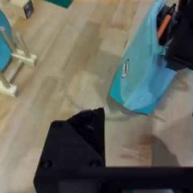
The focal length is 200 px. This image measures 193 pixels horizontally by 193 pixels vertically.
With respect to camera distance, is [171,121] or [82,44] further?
[82,44]

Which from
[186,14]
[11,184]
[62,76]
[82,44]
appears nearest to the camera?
[186,14]

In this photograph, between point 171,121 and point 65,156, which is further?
point 171,121

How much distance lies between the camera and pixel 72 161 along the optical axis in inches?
4.17

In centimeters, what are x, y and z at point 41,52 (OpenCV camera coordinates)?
(-10.4, -8.5, 38.0)

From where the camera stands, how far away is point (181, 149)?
30.9 centimetres

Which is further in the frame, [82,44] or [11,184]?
[82,44]

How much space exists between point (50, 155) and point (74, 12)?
1.277ft

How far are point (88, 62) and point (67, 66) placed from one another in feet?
0.133

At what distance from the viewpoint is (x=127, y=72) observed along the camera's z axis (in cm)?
31.3

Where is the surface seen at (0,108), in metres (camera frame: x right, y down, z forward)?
(-0.155, 0.021, 0.324)

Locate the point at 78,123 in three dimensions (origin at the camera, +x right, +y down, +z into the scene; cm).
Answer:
(-1.3, 1.9, 13.9)

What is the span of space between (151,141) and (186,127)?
69 mm

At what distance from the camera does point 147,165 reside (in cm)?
29.6

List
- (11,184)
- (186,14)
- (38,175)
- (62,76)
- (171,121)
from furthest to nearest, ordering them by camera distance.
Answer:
1. (62,76)
2. (171,121)
3. (11,184)
4. (186,14)
5. (38,175)

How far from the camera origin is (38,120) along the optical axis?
31.8 centimetres

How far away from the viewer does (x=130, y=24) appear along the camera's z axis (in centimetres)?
42.9

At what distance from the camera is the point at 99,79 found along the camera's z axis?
361 millimetres

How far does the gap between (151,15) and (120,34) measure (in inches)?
4.82

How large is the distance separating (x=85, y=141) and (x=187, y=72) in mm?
329

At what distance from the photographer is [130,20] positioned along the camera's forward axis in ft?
1.427

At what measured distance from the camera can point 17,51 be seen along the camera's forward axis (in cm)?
35.7

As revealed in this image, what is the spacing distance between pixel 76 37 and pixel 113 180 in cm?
35.4
